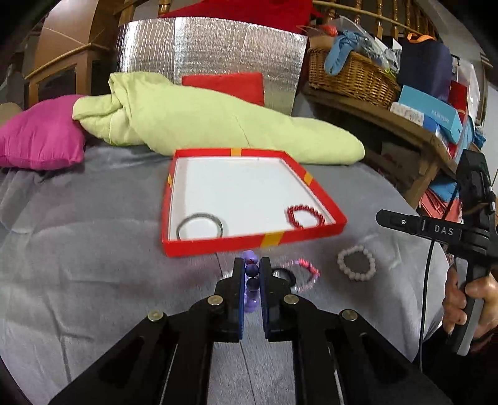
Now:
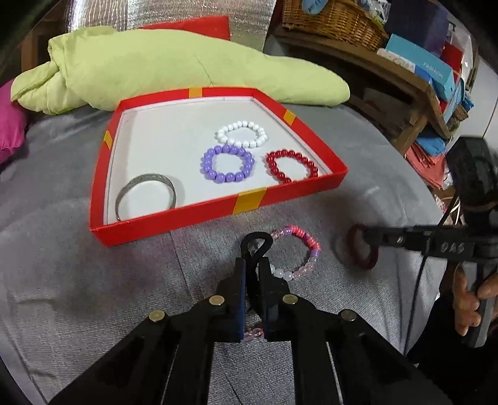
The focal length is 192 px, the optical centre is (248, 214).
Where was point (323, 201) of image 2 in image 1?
[327, 243]
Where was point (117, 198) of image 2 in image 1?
[178, 226]
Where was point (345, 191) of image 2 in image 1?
[346, 236]
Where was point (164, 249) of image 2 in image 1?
[212, 263]
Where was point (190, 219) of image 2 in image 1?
[232, 246]
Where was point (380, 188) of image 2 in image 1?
[379, 234]
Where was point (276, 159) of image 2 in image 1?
[294, 212]
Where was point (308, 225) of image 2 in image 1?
[313, 259]
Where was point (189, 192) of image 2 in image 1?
[231, 230]
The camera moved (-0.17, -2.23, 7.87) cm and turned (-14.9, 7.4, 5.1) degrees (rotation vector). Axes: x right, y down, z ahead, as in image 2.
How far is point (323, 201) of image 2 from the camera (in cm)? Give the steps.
In image 1: (327, 243)
Lens distortion: too large to triangulate
Depth by eye ≈ 20.2 cm
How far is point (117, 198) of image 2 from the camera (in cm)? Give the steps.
In image 1: (178, 226)
Lens distortion: too large to triangulate
Depth by eye ≈ 15.2 cm
